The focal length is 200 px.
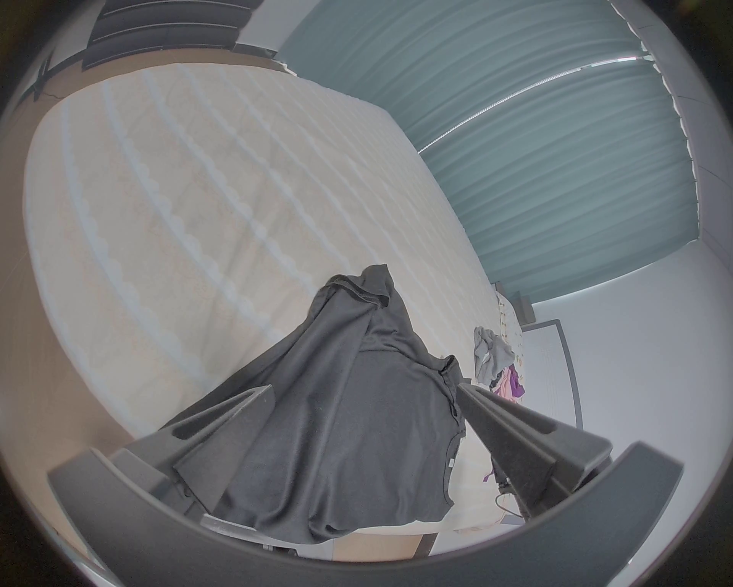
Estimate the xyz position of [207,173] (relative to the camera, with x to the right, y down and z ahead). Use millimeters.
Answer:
(-193, -146, 176)

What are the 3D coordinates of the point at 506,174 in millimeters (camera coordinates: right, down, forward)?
(998, -845, 1088)

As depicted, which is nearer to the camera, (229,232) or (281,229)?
(229,232)

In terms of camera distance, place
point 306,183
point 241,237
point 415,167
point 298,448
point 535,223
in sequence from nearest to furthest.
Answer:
1. point 298,448
2. point 241,237
3. point 306,183
4. point 415,167
5. point 535,223

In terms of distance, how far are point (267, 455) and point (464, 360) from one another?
570 millimetres

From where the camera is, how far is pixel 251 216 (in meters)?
0.211

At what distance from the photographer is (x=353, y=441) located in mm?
217

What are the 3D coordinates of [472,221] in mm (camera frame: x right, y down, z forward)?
(850, -578, 1411)

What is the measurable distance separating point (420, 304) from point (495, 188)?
4.487ft

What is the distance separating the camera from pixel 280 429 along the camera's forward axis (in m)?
0.164

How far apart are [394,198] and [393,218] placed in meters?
0.093

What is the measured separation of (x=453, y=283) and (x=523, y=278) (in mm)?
1411

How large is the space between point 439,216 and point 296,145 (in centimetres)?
68.9

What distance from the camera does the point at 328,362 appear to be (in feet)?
0.747

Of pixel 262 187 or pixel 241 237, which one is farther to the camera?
pixel 262 187

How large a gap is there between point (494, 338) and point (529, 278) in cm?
131.3

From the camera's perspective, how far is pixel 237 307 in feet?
0.581

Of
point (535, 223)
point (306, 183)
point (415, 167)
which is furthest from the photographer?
point (535, 223)

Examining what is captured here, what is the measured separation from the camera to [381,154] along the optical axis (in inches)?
22.37

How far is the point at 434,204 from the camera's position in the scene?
0.819 meters

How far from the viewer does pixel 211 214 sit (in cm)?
17.6

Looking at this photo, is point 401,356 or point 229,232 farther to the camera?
point 401,356

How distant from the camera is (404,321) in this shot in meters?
0.333
